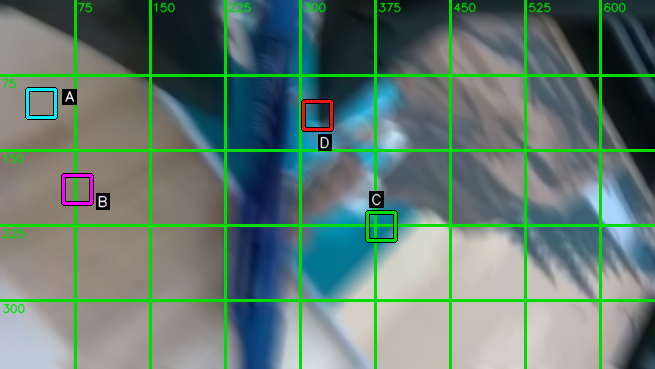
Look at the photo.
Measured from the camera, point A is 11.5cm away.
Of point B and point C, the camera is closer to point B.
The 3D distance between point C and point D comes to 6.6cm.
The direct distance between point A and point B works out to 2.5cm.
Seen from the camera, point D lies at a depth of 10.3cm.
